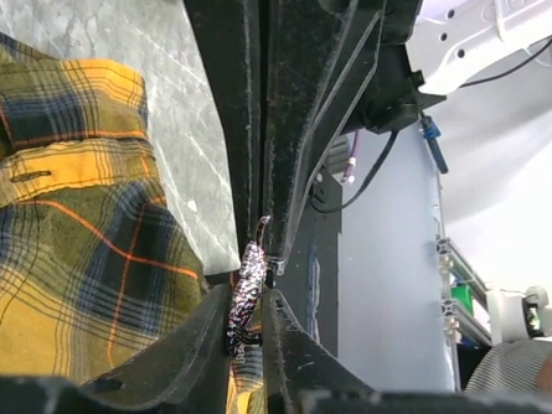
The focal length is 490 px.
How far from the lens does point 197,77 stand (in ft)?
1.385

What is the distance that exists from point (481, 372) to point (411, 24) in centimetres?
98.9

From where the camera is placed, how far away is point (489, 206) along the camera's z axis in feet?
3.789

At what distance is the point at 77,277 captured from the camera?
23.6 cm

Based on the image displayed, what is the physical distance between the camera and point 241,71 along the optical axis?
112 millimetres

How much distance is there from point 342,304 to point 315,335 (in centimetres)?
8.3

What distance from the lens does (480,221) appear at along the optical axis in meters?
1.166

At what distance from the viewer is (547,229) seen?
1100 mm

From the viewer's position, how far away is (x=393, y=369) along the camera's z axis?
2.015 feet

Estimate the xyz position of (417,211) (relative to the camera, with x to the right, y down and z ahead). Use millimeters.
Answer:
(249, 9, 864)

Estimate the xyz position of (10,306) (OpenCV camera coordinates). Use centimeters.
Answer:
(-11.0, 4.1, 19.6)

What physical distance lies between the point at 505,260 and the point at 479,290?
0.528ft

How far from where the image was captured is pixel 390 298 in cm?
66.3

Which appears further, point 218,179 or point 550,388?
point 550,388

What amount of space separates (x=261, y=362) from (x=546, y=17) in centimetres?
33.7

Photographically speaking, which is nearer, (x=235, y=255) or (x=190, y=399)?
(x=190, y=399)

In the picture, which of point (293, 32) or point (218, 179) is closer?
point (293, 32)

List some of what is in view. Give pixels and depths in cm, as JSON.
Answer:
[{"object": "brooch", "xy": [249, 281], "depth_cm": 12.8}]
